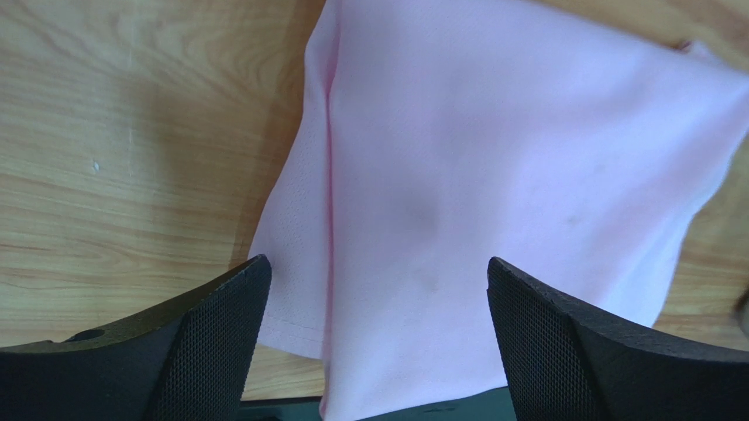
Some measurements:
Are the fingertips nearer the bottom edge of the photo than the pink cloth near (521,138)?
yes
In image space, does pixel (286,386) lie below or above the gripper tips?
below
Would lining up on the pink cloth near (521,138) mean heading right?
yes
